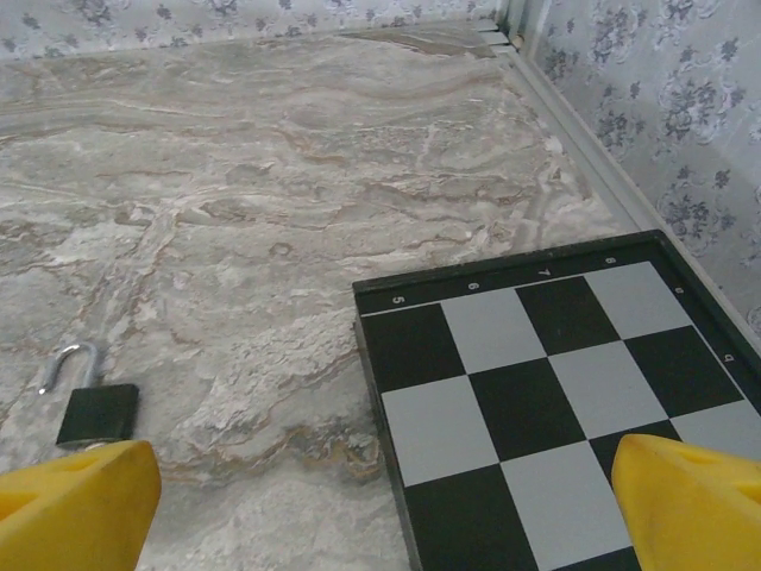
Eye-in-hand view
[request] From fingertips to the black-and-white checkered board at (511, 389), what's the distance?
[1] 12.9 centimeters [2] 22.8 centimeters
[reply] 1
[request] how much left or right till im lined up with the padlock at (99, 416)
[1] right 14.0 centimeters [2] left 14.0 centimeters
[reply] 2
[request] How far should the end effector advance along its axis to be level with the padlock at (99, 416)?
[1] 3.6 centimeters [2] 10.4 centimeters [3] 7.3 centimeters [4] 5.2 centimeters
[reply] 2
